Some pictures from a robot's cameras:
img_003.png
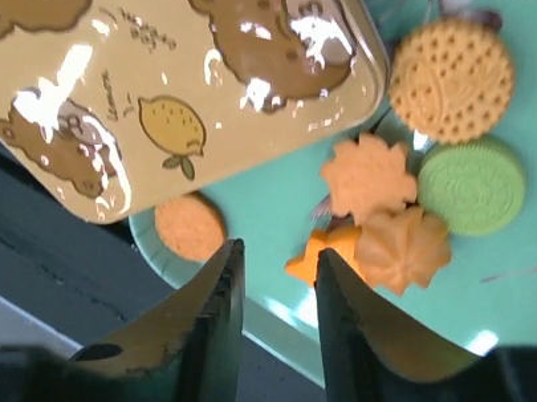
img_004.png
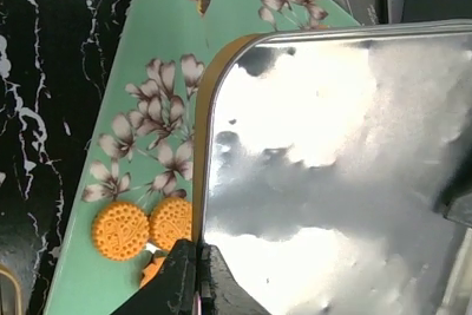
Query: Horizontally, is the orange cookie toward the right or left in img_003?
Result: right
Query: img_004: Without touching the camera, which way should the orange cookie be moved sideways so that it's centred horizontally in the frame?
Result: right
